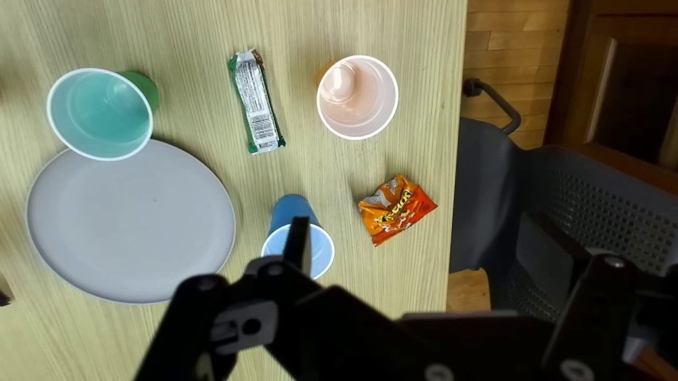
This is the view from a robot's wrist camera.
Operator: is the orange snack bag at (x=399, y=205) too wide for a gripper opening of 8 centimetres?
A: No
B: Yes
Robot: B
Operator: The orange snack bag at (x=399, y=205) stays where it is. Does the grey plate at (x=130, y=217) need to be moved left or right to reach it?
A: left
B: right
Robot: B
Operator: With the blue cup at (x=293, y=207) as the reference, is the orange snack bag at (x=399, y=205) to its left or right in the image?
A: left
B: right
Robot: B
Operator: which direction does the green cup at (x=102, y=101) need to be dragged to reach the blue cup at (x=293, y=207), right or left?
A: left
B: right
Robot: B
